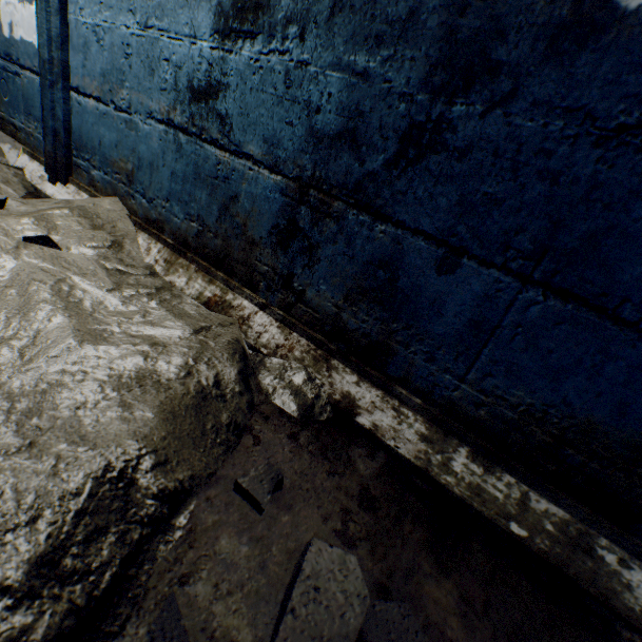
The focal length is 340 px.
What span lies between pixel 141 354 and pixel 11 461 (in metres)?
0.37

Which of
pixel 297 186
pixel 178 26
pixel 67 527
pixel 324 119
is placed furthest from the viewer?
pixel 178 26

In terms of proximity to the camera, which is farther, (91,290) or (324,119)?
(91,290)

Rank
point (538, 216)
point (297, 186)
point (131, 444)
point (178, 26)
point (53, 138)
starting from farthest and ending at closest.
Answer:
1. point (53, 138)
2. point (178, 26)
3. point (297, 186)
4. point (538, 216)
5. point (131, 444)

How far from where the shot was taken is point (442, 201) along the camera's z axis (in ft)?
2.89

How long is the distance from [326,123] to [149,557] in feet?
3.75

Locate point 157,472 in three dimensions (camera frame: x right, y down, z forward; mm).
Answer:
(-342, 317, 697)

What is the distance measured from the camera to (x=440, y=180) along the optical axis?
2.87 feet

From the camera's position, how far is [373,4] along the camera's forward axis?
0.87 metres

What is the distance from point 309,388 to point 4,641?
2.64 feet

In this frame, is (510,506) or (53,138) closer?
(510,506)

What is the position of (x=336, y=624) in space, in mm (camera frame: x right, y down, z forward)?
(26, 517, 574)

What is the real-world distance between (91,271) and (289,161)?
2.73 ft

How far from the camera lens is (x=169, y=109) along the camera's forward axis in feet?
4.46

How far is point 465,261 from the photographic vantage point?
0.88 m

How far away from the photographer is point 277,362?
120 centimetres

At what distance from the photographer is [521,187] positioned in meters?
0.78

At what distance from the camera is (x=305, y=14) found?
968 mm

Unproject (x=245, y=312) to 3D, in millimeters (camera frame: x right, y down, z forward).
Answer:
(-298, -33, 1315)

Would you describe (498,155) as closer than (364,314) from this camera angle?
Yes

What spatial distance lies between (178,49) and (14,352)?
1203 millimetres

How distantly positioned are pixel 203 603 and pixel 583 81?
1.23 meters

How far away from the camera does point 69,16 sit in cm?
159
